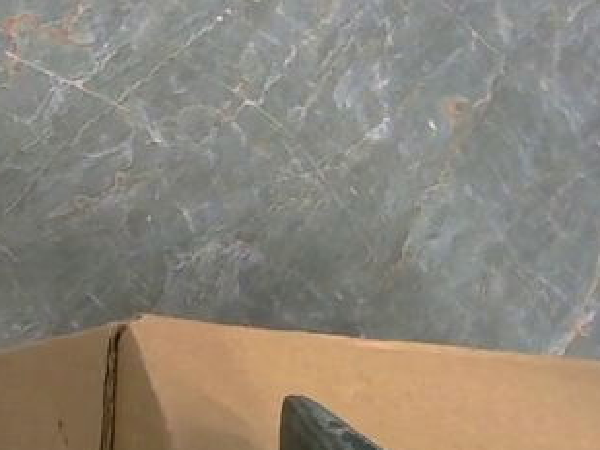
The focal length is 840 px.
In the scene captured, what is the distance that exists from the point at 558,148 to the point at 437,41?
104 mm

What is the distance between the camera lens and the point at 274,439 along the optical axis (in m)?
0.157

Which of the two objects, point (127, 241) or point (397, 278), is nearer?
point (127, 241)

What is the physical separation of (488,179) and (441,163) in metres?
0.035

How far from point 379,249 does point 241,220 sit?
8.4cm

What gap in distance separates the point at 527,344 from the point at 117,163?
26.2 cm

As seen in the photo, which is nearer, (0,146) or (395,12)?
(0,146)

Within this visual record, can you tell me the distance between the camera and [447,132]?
1.665 ft

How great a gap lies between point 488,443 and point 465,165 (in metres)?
0.333

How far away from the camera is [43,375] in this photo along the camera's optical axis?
19.4cm

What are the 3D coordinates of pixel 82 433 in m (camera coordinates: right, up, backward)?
(-0.045, -0.043, -0.167)

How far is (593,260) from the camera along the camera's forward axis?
0.554 m

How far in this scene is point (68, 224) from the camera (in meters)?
0.359

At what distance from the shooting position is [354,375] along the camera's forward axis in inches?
7.25

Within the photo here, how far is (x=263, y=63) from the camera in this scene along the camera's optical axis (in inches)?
17.45

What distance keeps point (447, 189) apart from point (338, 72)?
0.295ft

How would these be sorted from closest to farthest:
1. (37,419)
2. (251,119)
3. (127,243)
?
(37,419)
(127,243)
(251,119)

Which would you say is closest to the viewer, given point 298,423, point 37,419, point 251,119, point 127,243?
point 298,423

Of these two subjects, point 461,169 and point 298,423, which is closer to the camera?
point 298,423

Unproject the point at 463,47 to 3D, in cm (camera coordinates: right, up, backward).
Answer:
(9.0, 10.1, -53.1)

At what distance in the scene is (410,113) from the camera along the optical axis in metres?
0.494

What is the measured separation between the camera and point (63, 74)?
14.76 inches

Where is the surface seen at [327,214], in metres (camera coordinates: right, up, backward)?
(0.012, 0.005, -0.444)
